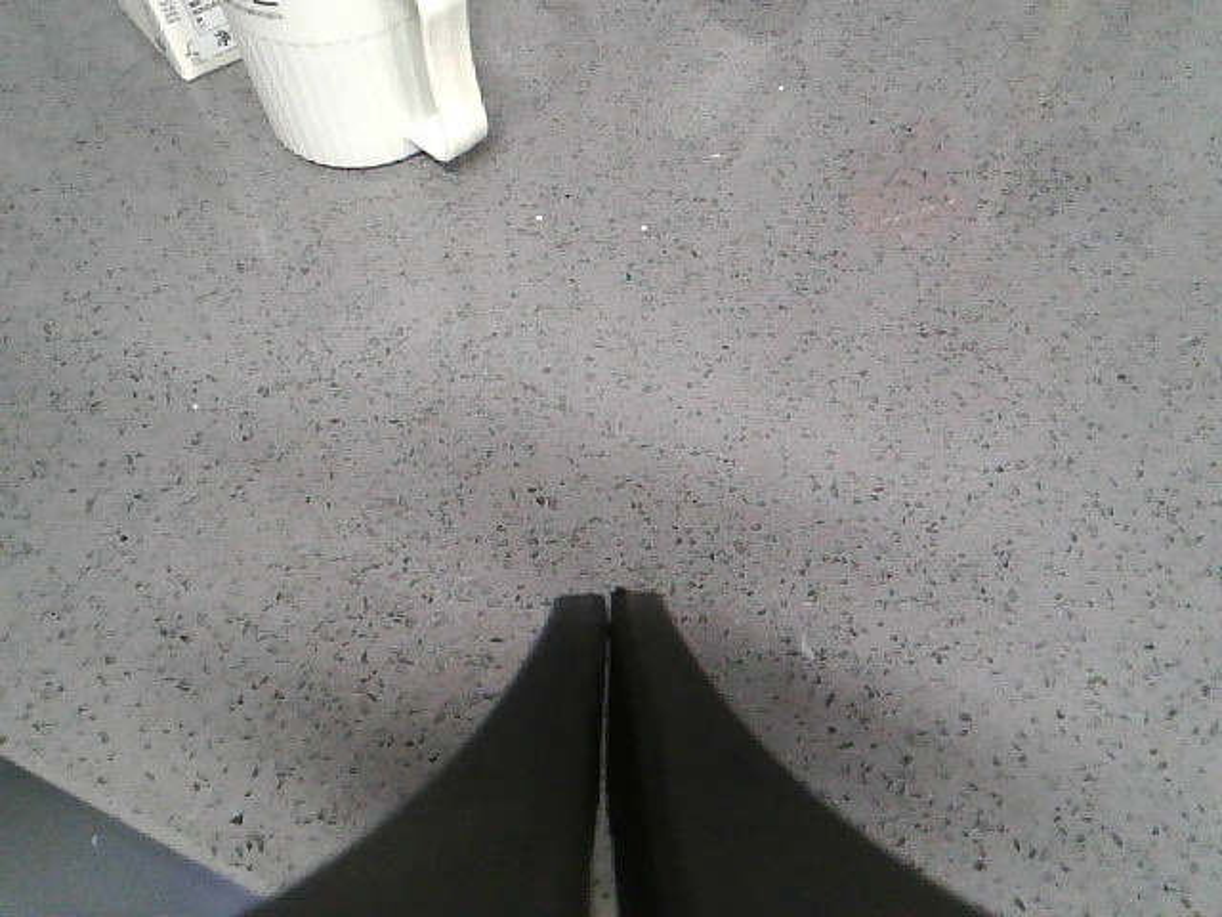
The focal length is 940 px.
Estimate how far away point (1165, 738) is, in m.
0.229
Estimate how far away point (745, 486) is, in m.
0.275
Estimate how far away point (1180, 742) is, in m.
0.229
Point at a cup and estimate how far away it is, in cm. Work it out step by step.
Location: (363, 81)
Endpoints: (254, 84), (478, 84)
Span in the image = 478 − 254 = 224 px
True span ≈ 8.2 cm
Distance = focal length × true span ÷ span in the image = 940 × 8.2 ÷ 224 = 34.4 cm
